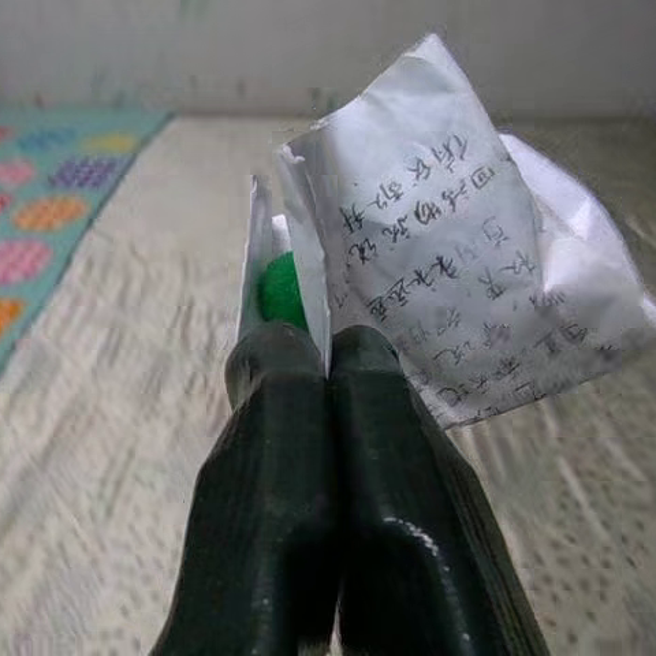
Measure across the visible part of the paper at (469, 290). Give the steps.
True span ~ 7.6 cm
Edge pixels: (333, 115), (549, 393)
Span in the image = sqrt((549 - 333)**2 + (393 - 115)**2) = 352 px
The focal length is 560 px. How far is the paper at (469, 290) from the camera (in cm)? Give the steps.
Distance = focal length * true span / span in the image = 560 * 7.6 / 352 = 12.1 cm
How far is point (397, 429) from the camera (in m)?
0.07
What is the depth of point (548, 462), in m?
0.53
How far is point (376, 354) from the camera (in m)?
0.09
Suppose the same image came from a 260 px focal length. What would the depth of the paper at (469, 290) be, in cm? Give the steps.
Distance = focal length * true span / span in the image = 260 * 7.6 / 352 = 5.6 cm
